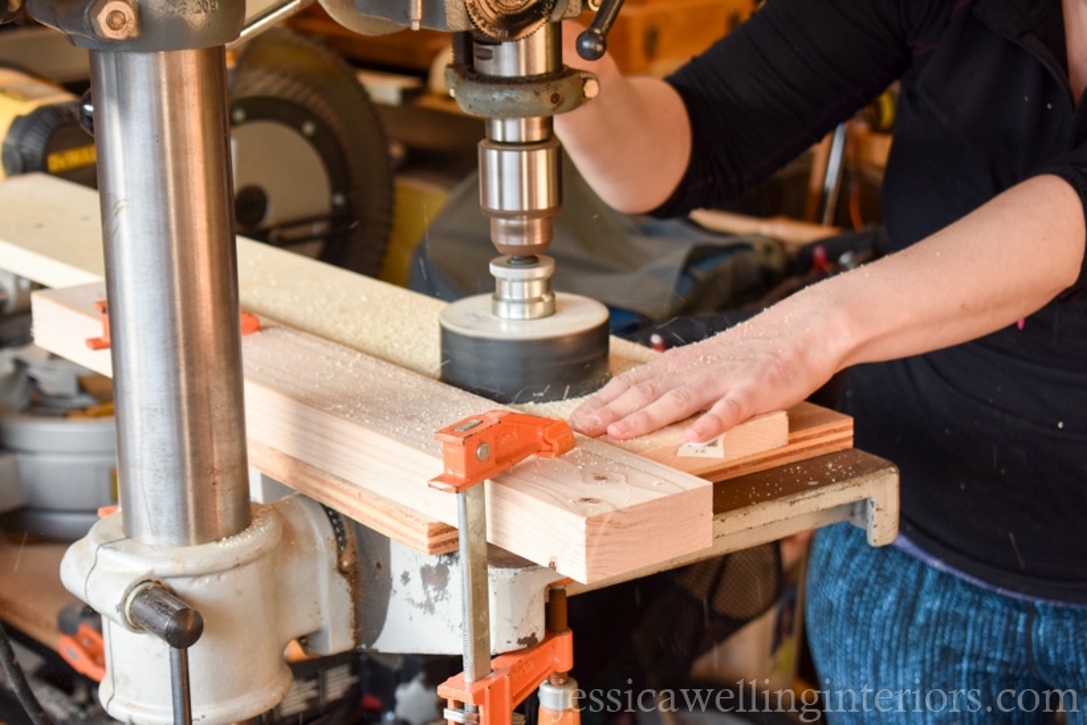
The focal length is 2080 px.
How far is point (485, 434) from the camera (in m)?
1.087
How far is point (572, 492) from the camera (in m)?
1.085
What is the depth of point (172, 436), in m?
1.084
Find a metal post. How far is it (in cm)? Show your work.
Position in the image: (170, 292)
Opposite edges: (158, 53), (186, 542)
Span in the image = sqrt((186 - 158)^2 + (542 - 53)^2) = 490 px
Actual span: about 25.3 cm
Depth = focal length * actual span / span in the image = 2080 * 25.3 / 490 = 107.4 cm
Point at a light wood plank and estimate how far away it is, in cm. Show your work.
Position in the image: (406, 453)
Opposite edges: (35, 310), (708, 544)
Span in the image = sqrt((708 - 35)^2 + (544 - 310)^2) = 713 px
Actual span: about 39.6 cm
Depth = focal length * actual span / span in the image = 2080 * 39.6 / 713 = 115.5 cm
